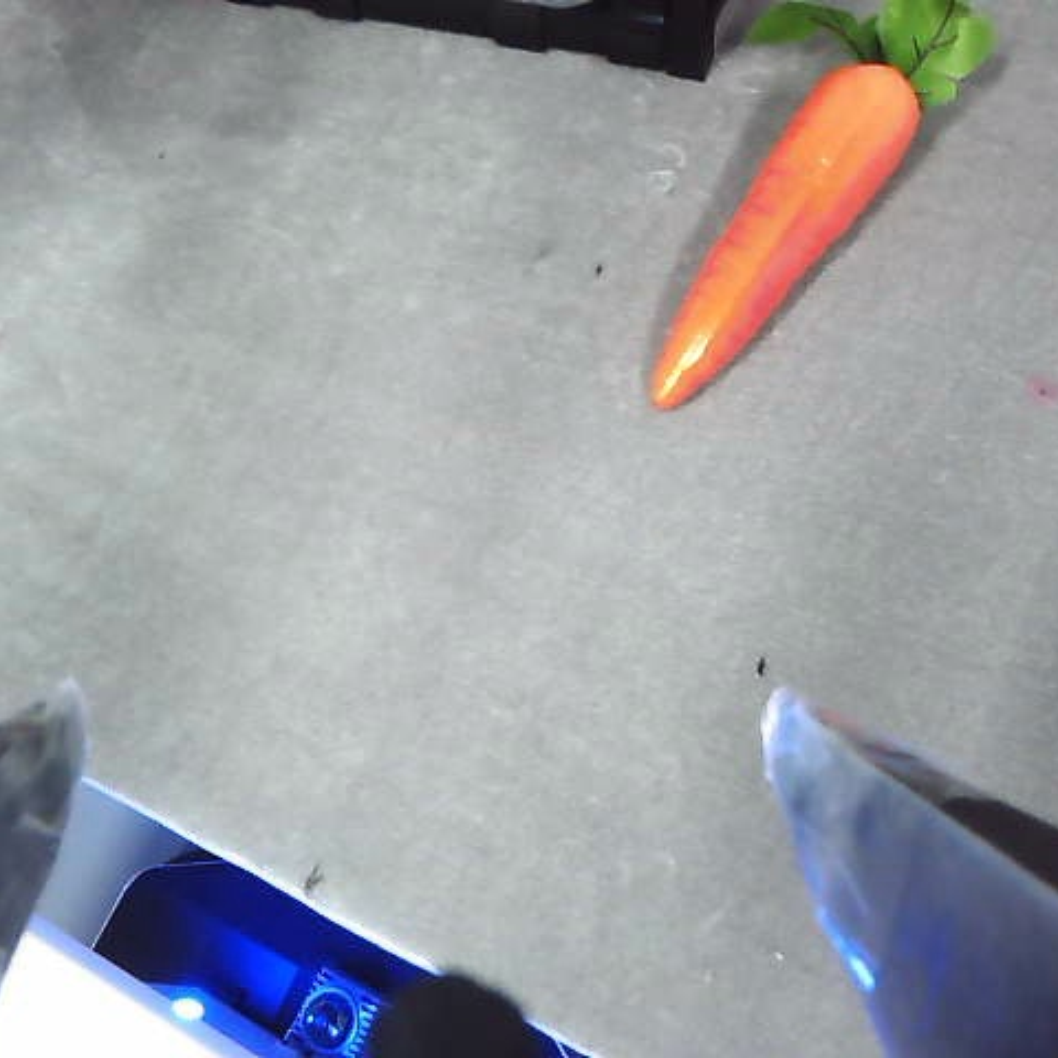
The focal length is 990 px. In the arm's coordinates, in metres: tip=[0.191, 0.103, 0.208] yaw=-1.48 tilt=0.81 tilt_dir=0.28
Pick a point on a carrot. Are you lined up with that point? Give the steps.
Carrot: at (849, 133)
Spot straight below the gripper: (551, 867)
Gap right in the image ~ 0.117 m
Gap up in the image ~ 0.235 m
Image right, in the arm's axes = (cos(yaw), sin(yaw)) = (cos(-1.48), sin(-1.48)) = (0.091, -0.996)
Image up, in the arm's axes = (-sin(yaw), cos(yaw)) = (0.996, 0.091)
Move = gap right * image right + gap up * image up = 0.117 * (0.091, -0.996) + 0.235 * (0.996, 0.091) = (0.245, -0.095) m
New position = tip + move = (0.191, 0.103) + (0.245, -0.095) = (0.436, 0.008) m
Distance to move = sqrt(0.245**2 + (-0.095)**2) = 0.263 m
Lined up (within 0.02 m)? 0.263 >= 0.02, so no
